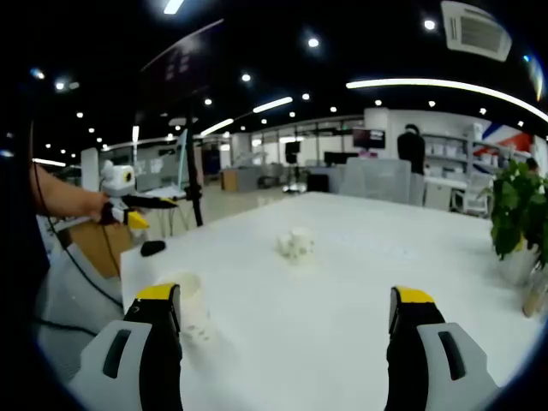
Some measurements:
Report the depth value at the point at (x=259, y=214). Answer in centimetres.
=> 83.2 cm
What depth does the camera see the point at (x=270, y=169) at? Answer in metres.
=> 6.033 m
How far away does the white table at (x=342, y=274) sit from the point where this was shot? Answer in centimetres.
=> 37.1 cm
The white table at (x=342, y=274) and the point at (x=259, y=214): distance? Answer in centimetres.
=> 53.5 cm
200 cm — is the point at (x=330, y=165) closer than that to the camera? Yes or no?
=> No
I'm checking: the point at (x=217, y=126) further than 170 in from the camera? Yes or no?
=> Yes
